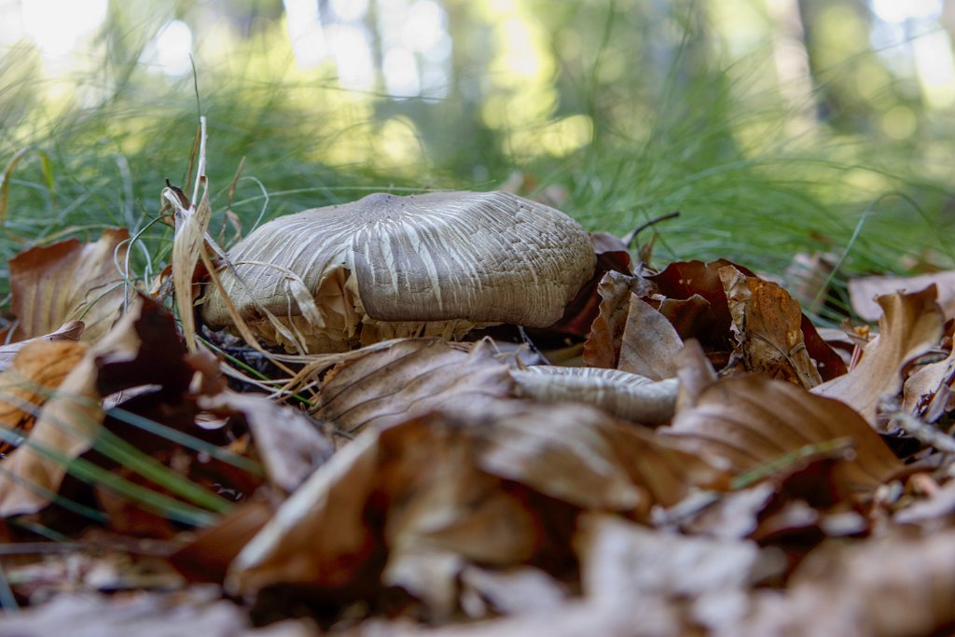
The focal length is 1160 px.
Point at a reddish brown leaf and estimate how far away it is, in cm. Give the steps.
Pixel: (781, 429)
Endpoints: (680, 411), (900, 463)
Size in the image = sqrt((900 - 680)**2 + (463 - 411)**2) = 226 px
Real size ~ 4.9 cm
Distance from the camera = focal length * real size / size in the image = 1160 * 4.9 / 226 = 25.2 cm
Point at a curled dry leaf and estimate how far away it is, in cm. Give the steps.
Pixel: (461, 496)
Endpoints: (235, 561), (705, 463)
Size in the image = sqrt((705 - 235)**2 + (561 - 463)**2) = 480 px
Real size ~ 9.2 cm
Distance from the camera = focal length * real size / size in the image = 1160 * 9.2 / 480 = 22.2 cm
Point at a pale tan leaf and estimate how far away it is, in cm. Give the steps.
Pixel: (587, 456)
Endpoints: (474, 432), (716, 483)
Size in the image = sqrt((716 - 474)**2 + (483 - 432)**2) = 247 px
Real size ~ 4.7 cm
Distance from the camera = focal length * real size / size in the image = 1160 * 4.7 / 247 = 22.1 cm
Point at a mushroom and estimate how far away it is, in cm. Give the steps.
Pixel: (402, 270)
Endpoints: (207, 295), (591, 249)
Size in the image = sqrt((591 - 207)**2 + (295 - 249)**2) = 387 px
Real size ~ 11.1 cm
Distance from the camera = focal length * real size / size in the image = 1160 * 11.1 / 387 = 33.3 cm
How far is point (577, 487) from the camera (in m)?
0.219
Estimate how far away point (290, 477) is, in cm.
23.1
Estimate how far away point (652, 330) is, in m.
0.337
